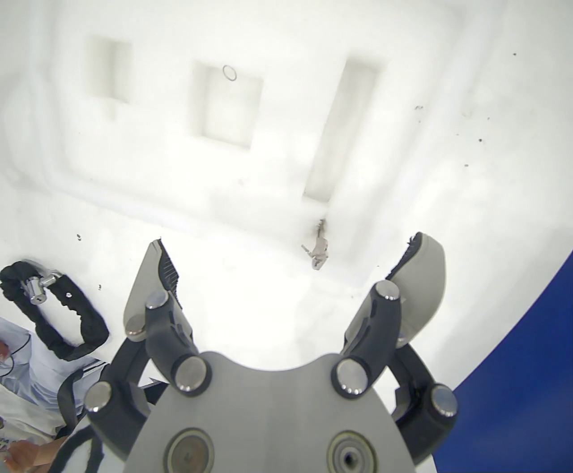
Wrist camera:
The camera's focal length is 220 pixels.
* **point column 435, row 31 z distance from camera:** 11.6 cm
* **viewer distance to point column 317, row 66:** 13.1 cm
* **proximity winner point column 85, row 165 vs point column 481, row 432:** Point column 85, row 165
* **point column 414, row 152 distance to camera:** 15.0 cm
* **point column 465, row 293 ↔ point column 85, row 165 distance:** 38.7 cm
